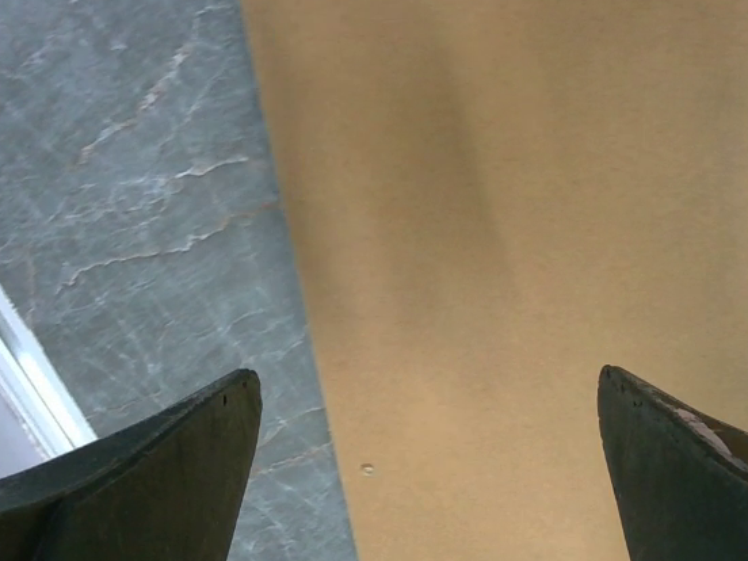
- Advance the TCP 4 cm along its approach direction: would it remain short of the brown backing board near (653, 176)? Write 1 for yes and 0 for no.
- 1
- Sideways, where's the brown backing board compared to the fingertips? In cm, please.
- 7.0 cm to the right
